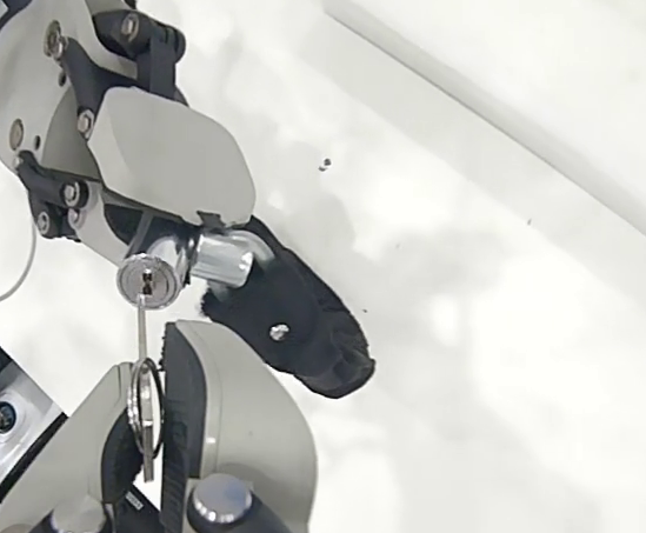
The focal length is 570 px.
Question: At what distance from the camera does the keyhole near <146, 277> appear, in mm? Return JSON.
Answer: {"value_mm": 153}

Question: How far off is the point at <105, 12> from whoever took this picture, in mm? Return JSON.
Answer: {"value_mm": 196}

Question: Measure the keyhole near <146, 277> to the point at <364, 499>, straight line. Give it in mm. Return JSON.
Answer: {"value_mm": 317}

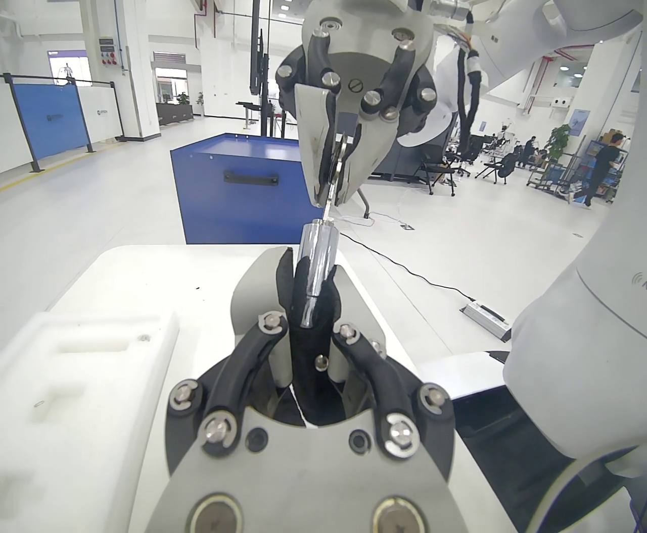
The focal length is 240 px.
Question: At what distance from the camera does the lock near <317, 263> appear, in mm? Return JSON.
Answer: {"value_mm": 115}

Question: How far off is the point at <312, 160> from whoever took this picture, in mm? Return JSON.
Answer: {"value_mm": 116}

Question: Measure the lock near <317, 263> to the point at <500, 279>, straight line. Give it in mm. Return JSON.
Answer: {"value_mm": 2358}

